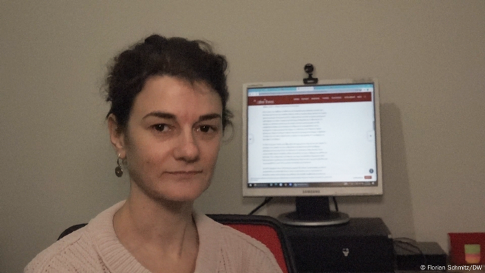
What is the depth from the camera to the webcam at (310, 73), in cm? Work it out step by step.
Edges: (310, 63), (310, 84)
Actual size across the view ~ 7.8 cm
Size in the image = 84 - 63 = 21 px
Focal length ~ 410 px
Distance from the camera = focal length * actual size / size in the image = 410 * 7.8 / 21 = 152.3 cm
